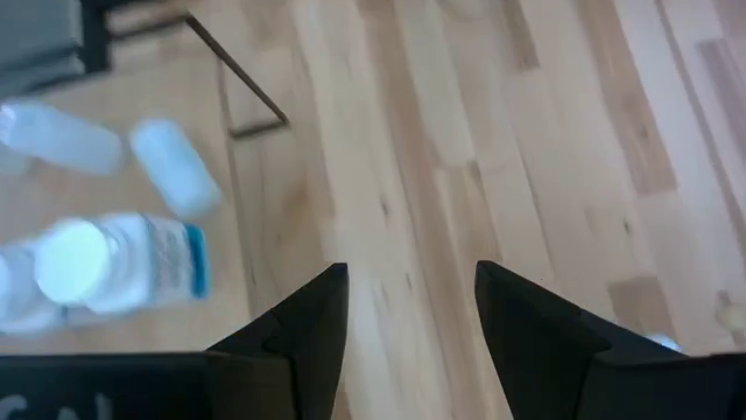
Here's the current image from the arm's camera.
[request] How much does the wrist need to advance for the fingertips to be even with the small white-capped medicine bottle near [122, 263]?
(A) 2.7 inches
(B) 1.9 inches
(C) 1.3 inches
(D) 3.9 inches
[reply] A
[request] Say whether the arm needs to shift left or right to align with the small white-capped medicine bottle near [122, 263].
(A) left
(B) right
[reply] A
